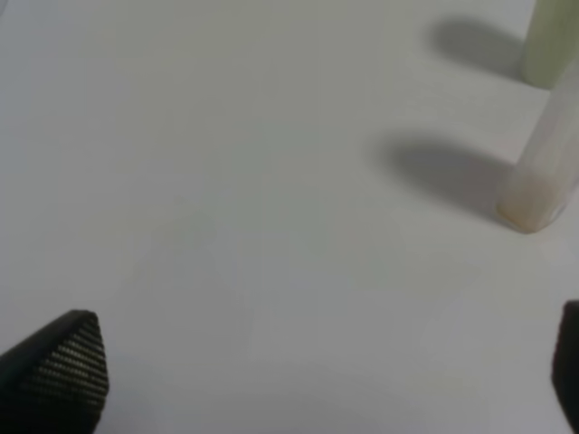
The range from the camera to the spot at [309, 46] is 20.3 inches.
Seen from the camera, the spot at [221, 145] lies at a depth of 16.9 inches.
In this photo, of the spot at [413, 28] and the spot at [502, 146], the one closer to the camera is the spot at [502, 146].
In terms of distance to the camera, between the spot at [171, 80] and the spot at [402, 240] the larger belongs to the spot at [171, 80].
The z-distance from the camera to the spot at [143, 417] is 11.5 inches.
